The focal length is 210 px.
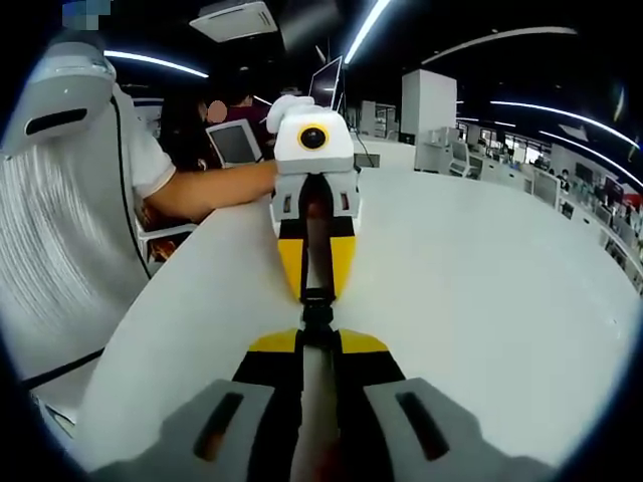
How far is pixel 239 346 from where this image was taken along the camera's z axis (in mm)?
119

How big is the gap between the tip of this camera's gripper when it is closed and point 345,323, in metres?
0.01

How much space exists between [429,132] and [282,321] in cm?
470.6

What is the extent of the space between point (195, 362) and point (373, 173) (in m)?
0.57

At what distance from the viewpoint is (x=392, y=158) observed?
186.0 cm

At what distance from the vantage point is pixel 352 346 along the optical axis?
9.2cm

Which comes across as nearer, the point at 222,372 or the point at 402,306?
the point at 222,372

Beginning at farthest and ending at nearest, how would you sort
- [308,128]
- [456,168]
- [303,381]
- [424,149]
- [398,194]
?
[424,149] → [456,168] → [398,194] → [308,128] → [303,381]

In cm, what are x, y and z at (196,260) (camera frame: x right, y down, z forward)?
(-13.2, 2.3, 19.9)

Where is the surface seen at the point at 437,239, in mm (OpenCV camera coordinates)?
(149, 0, 241)

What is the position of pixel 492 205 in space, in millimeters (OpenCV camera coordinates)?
(418, -83, 385)

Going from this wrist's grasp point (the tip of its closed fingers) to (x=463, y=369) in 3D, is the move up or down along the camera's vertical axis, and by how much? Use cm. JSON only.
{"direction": "down", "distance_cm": 2.9}

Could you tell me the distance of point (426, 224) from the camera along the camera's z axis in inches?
10.95

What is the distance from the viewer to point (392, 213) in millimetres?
309

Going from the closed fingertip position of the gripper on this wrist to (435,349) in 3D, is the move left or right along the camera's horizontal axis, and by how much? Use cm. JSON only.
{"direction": "right", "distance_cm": 6.6}

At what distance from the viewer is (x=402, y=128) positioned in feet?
14.10

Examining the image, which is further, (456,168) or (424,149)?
(424,149)

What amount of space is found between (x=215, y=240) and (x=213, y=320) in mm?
125

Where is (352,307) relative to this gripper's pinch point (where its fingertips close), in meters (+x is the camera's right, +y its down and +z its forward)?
(0.013, -0.004, 0.025)

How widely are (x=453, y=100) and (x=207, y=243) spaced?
514.2cm

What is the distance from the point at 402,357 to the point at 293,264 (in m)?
0.10

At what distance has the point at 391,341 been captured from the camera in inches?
4.85

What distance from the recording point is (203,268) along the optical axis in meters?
0.19

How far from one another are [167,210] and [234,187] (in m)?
0.14

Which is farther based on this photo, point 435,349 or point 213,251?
point 213,251

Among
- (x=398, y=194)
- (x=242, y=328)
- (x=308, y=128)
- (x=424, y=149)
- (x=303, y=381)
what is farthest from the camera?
(x=424, y=149)

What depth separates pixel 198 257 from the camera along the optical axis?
8.04 inches
